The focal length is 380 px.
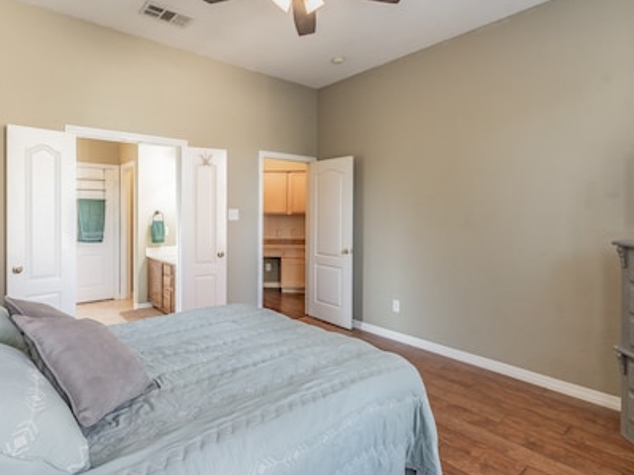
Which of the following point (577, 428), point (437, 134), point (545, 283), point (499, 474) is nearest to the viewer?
point (499, 474)

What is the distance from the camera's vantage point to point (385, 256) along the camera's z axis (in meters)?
4.26

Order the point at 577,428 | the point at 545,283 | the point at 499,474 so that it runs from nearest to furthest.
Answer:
the point at 499,474
the point at 577,428
the point at 545,283

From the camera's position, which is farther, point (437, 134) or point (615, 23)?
point (437, 134)

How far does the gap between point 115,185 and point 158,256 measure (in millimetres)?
1505

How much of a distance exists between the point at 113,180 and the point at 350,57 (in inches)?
155

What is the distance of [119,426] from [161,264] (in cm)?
408

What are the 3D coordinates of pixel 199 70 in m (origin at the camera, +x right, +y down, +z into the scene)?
(-1.24, -1.75, 3.91)

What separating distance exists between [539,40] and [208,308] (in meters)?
3.21

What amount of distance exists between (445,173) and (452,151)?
0.21 meters

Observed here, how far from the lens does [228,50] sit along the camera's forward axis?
377 cm

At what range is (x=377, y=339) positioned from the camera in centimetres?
426

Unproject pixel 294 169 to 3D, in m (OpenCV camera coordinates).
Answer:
(-0.40, -1.18, 6.47)

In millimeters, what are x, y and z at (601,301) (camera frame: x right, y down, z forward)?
(2010, 442, 2781)

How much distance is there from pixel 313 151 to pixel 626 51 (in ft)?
10.5

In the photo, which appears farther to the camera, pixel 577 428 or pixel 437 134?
pixel 437 134

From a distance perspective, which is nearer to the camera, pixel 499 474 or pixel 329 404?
pixel 329 404

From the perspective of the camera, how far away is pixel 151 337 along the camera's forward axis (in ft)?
6.56

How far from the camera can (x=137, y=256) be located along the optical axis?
17.8 ft

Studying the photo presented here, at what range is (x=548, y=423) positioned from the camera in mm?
2588

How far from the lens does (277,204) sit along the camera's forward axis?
6.64 metres

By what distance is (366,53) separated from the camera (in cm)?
387

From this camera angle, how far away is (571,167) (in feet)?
9.48
